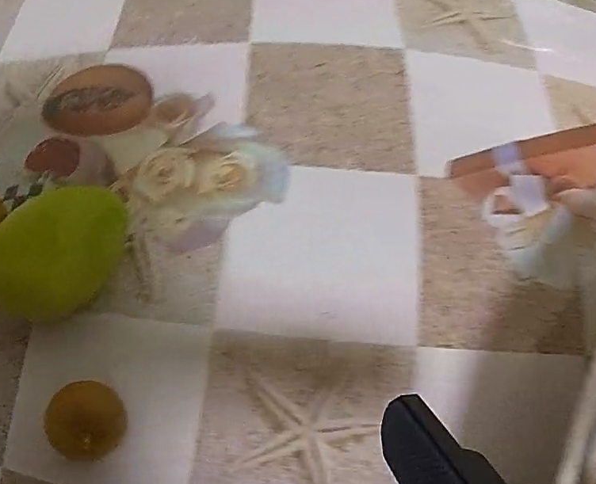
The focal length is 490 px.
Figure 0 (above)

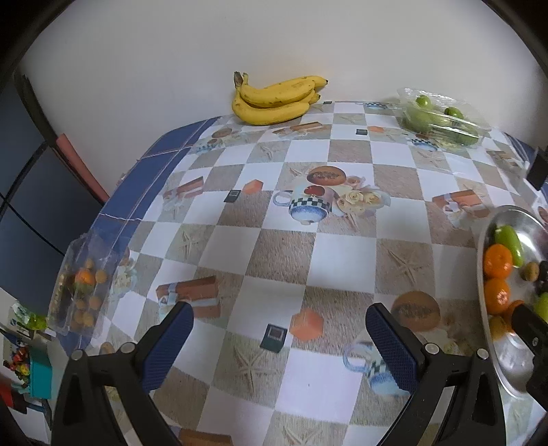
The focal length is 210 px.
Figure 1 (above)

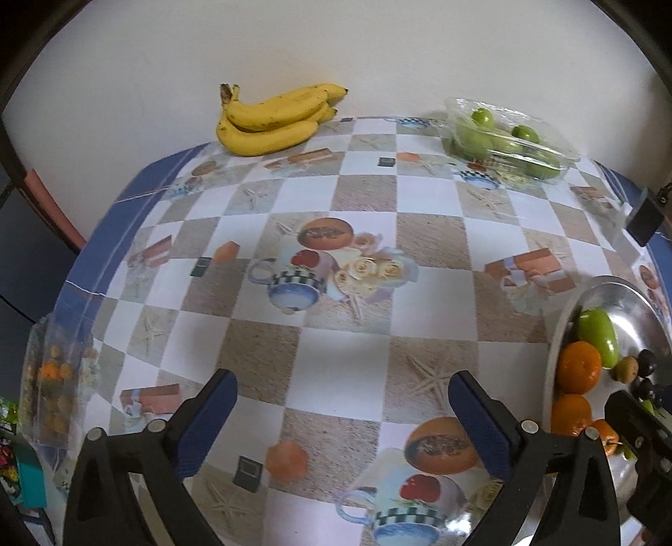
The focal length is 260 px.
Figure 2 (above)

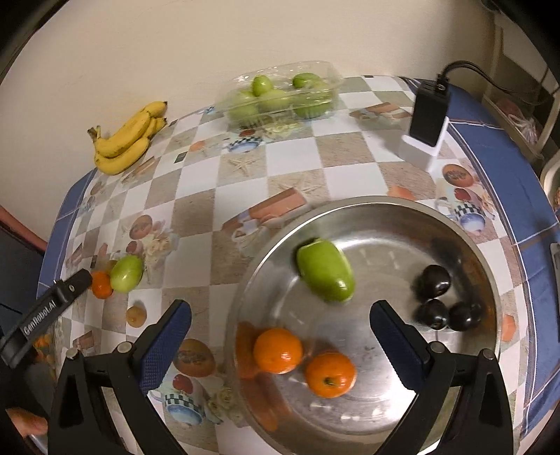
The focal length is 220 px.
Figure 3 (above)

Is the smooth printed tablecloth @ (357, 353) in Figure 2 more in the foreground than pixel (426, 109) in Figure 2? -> yes
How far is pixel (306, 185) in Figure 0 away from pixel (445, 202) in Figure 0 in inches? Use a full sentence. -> Between pixel (306, 185) in Figure 0 and pixel (445, 202) in Figure 0, the distance is 2.0 inches.
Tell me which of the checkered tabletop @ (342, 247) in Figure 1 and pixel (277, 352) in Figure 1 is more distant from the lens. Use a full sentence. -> Comparing how far the checkered tabletop @ (342, 247) in Figure 1 and pixel (277, 352) in Figure 1 are from the camera, the farther is the checkered tabletop @ (342, 247) in Figure 1.
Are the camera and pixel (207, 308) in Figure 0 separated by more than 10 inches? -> no
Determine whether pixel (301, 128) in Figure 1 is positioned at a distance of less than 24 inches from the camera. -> yes
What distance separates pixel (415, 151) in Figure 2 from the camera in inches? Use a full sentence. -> Looking through the camera, pixel (415, 151) in Figure 2 is about 11.5 inches away.
